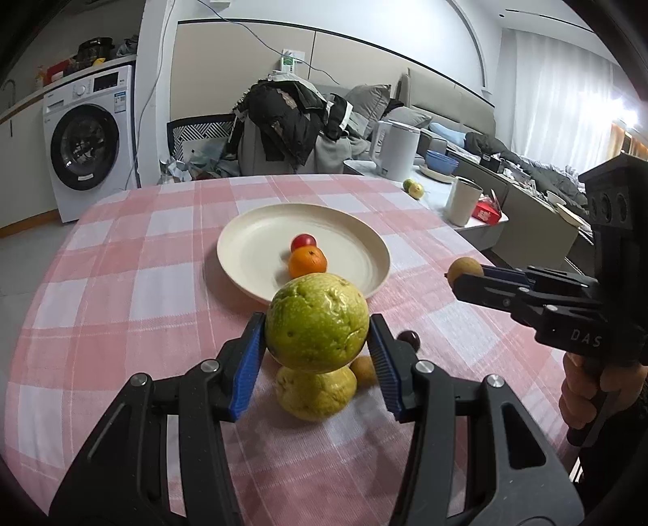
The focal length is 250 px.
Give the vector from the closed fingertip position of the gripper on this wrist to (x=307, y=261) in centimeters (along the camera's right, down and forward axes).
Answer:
(-1.2, -2.6, 16.4)

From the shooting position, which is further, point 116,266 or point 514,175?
point 514,175

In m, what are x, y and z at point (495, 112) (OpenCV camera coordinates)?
(3.202, -2.554, 3.060)

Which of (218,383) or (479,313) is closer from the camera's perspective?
(218,383)

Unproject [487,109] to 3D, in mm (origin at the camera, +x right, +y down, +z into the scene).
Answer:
(2935, -2496, 2986)

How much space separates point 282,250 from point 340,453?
0.890 feet

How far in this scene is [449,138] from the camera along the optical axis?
235.1 centimetres

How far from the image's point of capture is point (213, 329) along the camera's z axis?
0.236m

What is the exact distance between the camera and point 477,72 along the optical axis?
2.581 metres

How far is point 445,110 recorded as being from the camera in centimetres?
277.8

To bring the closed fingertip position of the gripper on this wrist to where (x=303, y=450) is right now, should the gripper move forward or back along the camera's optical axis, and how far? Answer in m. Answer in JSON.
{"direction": "forward", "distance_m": 0.023}

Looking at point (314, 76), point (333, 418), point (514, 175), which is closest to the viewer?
point (333, 418)

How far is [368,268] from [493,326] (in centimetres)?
21.1

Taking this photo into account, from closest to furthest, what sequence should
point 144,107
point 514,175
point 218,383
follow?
point 218,383, point 144,107, point 514,175

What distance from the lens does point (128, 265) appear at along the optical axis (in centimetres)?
28.3

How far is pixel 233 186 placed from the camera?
0.530m

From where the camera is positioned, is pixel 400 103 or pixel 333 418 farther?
pixel 400 103

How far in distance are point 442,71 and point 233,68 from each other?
2.761 meters

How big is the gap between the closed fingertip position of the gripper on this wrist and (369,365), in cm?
10.5

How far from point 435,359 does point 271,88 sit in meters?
1.573

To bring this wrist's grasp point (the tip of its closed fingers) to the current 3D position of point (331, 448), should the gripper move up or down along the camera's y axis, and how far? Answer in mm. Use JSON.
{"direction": "down", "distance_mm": 123}

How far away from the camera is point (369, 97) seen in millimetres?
1929

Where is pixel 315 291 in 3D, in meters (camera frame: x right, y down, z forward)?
(-0.001, 0.016, 0.107)

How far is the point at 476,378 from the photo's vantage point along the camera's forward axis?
21.6cm

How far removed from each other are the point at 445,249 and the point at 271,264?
1.079ft

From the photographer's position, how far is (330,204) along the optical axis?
0.515 m

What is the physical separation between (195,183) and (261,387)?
500mm
